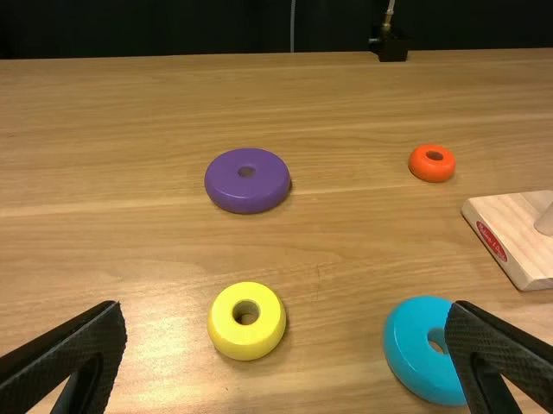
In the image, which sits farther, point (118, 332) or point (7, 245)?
point (7, 245)

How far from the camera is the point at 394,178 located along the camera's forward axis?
13.12 inches

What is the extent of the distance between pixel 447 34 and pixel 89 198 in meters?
0.709

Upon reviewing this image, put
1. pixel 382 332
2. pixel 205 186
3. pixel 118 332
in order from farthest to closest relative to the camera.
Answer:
pixel 205 186
pixel 382 332
pixel 118 332

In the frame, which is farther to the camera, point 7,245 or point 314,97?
point 314,97

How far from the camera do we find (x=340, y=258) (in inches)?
10.30

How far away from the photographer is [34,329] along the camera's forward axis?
214 mm

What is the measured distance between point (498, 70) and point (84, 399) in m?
0.664

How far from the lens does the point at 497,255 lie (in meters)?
0.256

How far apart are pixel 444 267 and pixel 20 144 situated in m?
0.434

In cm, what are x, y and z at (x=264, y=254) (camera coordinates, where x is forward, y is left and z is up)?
(26.2, 1.1, -3.8)

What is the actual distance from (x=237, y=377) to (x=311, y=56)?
0.510 meters

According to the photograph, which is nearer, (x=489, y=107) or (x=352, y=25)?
(x=489, y=107)

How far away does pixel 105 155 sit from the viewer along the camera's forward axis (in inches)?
13.76

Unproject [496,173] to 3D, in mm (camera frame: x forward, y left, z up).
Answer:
(343, -222, 32)

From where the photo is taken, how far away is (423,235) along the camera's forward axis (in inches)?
11.02

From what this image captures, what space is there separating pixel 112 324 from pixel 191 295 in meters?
0.165

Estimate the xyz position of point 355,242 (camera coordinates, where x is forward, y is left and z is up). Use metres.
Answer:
(0.273, -0.061, -0.030)

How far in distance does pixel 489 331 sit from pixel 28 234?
0.319m

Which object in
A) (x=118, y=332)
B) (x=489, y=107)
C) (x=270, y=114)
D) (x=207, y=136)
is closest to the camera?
(x=118, y=332)

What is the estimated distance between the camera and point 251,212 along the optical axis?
290 millimetres

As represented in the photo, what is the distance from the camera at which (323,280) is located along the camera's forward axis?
24.7 cm

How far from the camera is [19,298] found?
9.03 inches
